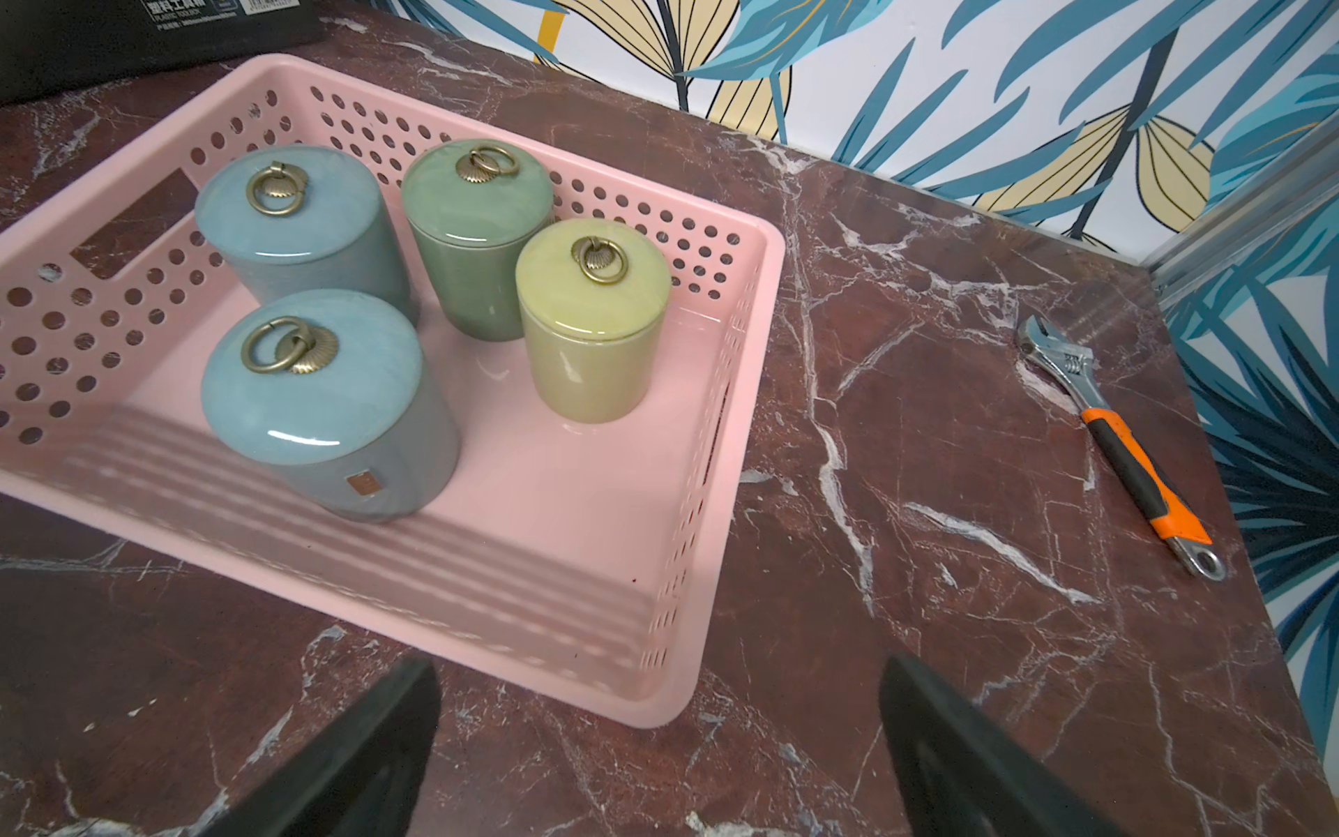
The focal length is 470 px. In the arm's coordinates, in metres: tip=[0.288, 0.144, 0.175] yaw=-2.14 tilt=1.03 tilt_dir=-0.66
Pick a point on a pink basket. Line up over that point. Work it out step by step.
Pink basket: at (754, 304)
Spot straight below the gripper: (623, 700)
Error right in the picture: about 0.062 m
Error up in the picture: about 0.175 m
Picture right, in the arm's axes = (cos(yaw), sin(yaw)) = (cos(-2.14), sin(-2.14)) = (-0.539, -0.842)
Picture up, in the arm's axes = (-sin(yaw), cos(yaw)) = (0.842, -0.539)
Move = error right * picture right + error up * picture up = 0.062 * (-0.539, -0.842) + 0.175 * (0.842, -0.539) = (0.114, -0.147) m
Goal = tip + move = (0.288, 0.144) + (0.114, -0.147) = (0.402, -0.003) m
Distance to move = sqrt(0.114^2 + (-0.147)^2) = 0.186 m
Lined up before the move (within 0.02 m)? 0.186 >= 0.02, so no
